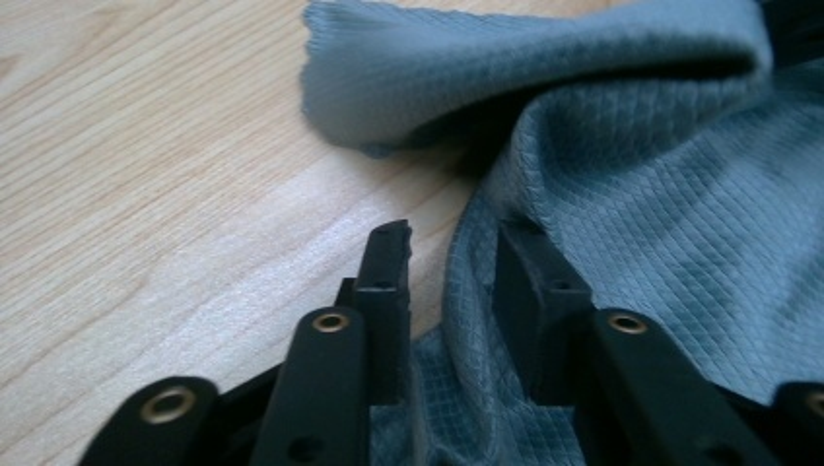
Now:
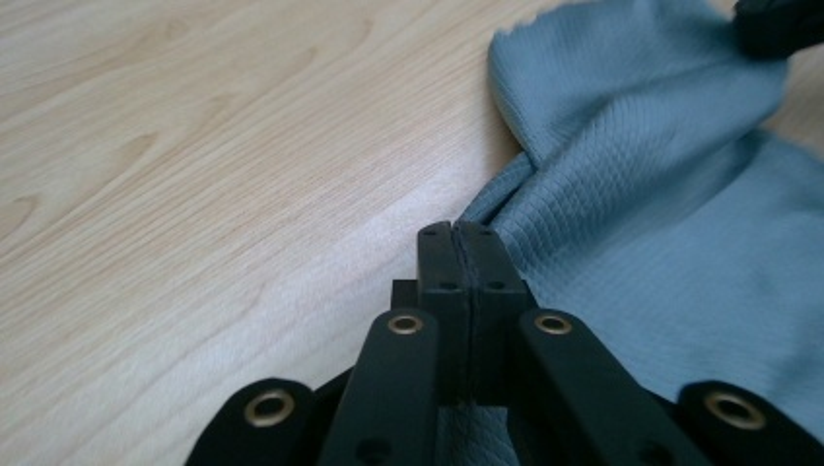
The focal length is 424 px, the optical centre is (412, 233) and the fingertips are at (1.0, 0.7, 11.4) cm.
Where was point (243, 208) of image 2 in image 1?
[134, 157]
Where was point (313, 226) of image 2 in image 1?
[226, 180]
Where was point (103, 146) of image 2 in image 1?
out of view
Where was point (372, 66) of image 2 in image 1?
out of view
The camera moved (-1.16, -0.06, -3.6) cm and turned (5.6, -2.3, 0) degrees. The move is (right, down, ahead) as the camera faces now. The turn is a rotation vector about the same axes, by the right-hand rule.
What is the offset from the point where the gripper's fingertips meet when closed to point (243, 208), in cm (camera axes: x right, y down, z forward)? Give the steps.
Match in image 1: (134, 157)
Lens distortion: small
Corrected for the turn = (134, 157) rotated by (-5.6, 2.3, 0) degrees = (161, 201)
Disparity in x = 161 - 243 = -82 px
Pixels from centre = 161 - 412 = -251 px
Depth = (focal length * move right - pixels from centre * move ahead) / disparity = (424 * (-1.16) - (-251) * (-3.6)) / (-82) = (-491.84 - 903.6) / (-82) = -1395.44 / (-82) = 17.0 cm
Right of the camera = (x - centre x) * depth / focal length = (243 - 412) * 17.0 / 424 = -6.8 cm
Down from the camera = (y - centre y) * depth / focal length = (208 - 233) * 17.0 / 424 = -1.0 cm
Offset = (right, down, depth) - fingertips = (-6.8, -1.0, 17.0) - (1.0, 0.7, 11.4) = (-7.8, -1.7, 5.6) cm
Is that point where the fingertips would close? no
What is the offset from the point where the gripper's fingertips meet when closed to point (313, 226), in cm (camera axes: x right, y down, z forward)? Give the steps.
Match in image 1: (226, 180)
Lens distortion: small
Corrected for the turn = (226, 180) rotated by (-5.6, 2.3, 0) degrees = (247, 222)
Disparity in x = 247 - 313 = -66 px
Pixels from centre = 247 - 412 = -165 px
Depth = (focal length * move right - pixels from centre * move ahead) / disparity = (424 * (-1.16) - (-165) * (-3.6)) / (-66) = (-491.84 - 594) / (-66) = -1085.84 / (-66) = 16.5 cm
Right of the camera = (x - centre x) * depth / focal length = (313 - 412) * 16.5 / 424 = -3.9 cm
Down from the camera = (y - centre y) * depth / focal length = (226 - 233) * 16.5 / 424 = -0.3 cm
Offset = (right, down, depth) - fingertips = (-3.9, -0.3, 16.5) - (1.0, 0.7, 11.4) = (-4.9, -1.0, 5.1) cm
Is that point where the fingertips would close? no
